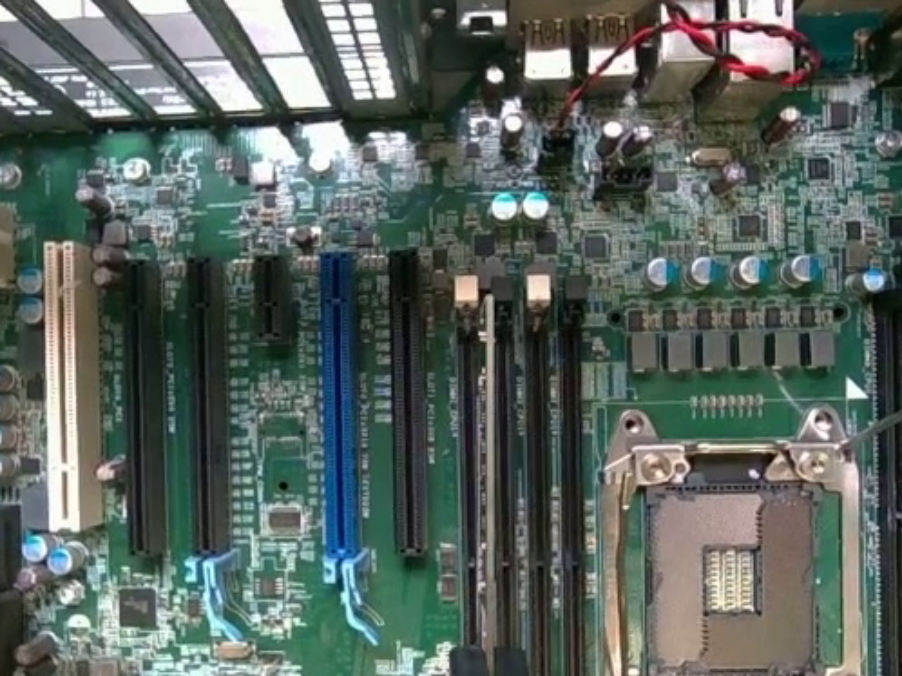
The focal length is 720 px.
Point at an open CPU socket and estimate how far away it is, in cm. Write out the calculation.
Location: (732, 579)
Endpoints: (602, 582), (861, 582)
Size in pixels = 861 - 602 = 259 px
Actual size ≈ 7.7 cm
Depth = focal length × actual size / size in pixels = 720 × 7.7 / 259 = 21.4 cm
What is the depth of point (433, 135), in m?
0.22
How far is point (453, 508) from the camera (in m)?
0.22
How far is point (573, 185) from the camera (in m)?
0.22
